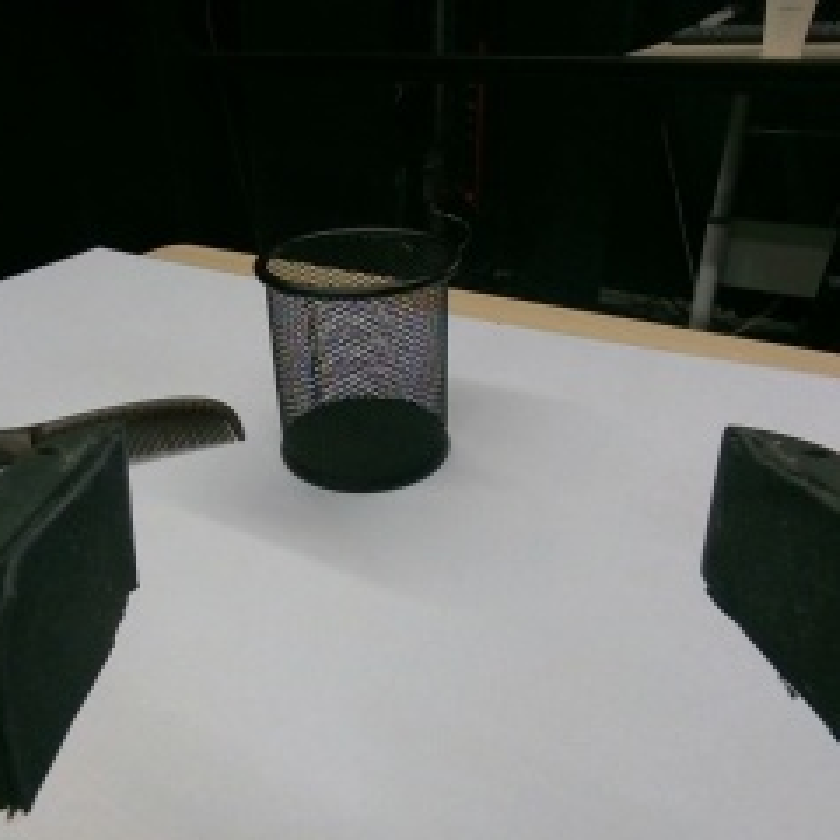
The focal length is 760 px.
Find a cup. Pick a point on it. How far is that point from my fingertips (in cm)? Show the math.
Where the fingertips would meet: pixel (412, 463), depth ≈ 11.2 cm
Cup: pixel (365, 316), depth ≈ 30.4 cm
Forward = object depth − fingertip depth = 30.4 − 11.2 = 19.2 cm
Right of the fingertips ≈ -0.3 cm
Down from the fingertips ≈ -4.7 cm
Straight-line distance = √(forward² + right² + down²) = √(19.2² + (-0.3)² + (-4.7)²) = 19.8 cm
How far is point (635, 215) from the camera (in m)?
1.989
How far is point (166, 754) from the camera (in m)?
0.232
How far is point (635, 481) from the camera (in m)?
0.345
